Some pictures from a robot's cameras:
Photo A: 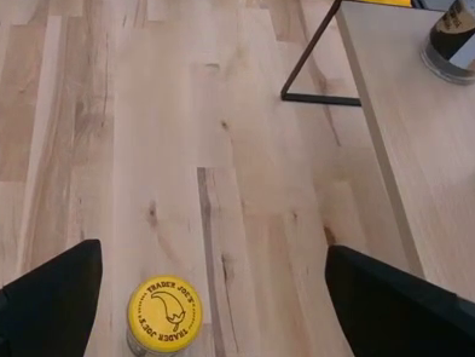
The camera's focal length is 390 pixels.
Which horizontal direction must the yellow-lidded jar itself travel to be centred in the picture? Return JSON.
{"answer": "right"}

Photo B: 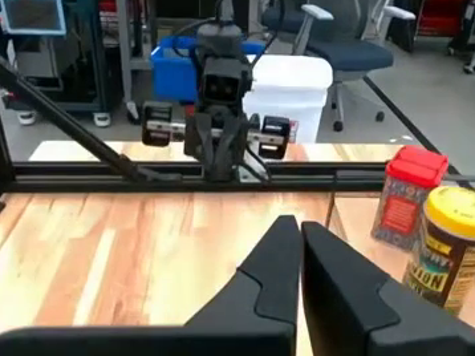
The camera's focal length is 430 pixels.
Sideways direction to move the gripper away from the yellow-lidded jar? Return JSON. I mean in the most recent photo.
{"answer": "left"}

